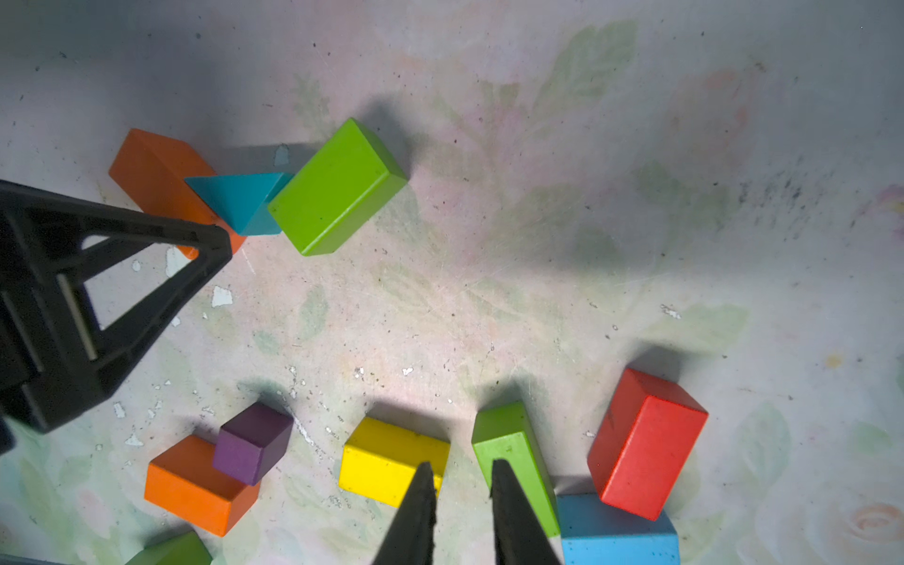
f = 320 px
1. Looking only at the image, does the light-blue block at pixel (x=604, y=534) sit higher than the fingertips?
No.
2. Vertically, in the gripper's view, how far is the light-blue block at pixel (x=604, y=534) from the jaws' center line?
9.6 cm down.
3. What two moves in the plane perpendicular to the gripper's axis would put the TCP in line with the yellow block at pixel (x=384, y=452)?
4.0 cm left and 7.1 cm down.
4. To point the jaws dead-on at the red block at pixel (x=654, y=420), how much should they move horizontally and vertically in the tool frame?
9.4 cm right and 3.2 cm down.
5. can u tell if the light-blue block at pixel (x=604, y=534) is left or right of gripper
Right.
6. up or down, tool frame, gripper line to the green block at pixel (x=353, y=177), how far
6.5 cm up.
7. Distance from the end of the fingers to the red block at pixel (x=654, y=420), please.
11.0 cm.
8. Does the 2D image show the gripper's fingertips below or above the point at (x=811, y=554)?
Above.
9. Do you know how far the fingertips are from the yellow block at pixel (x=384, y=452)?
10.1 cm.
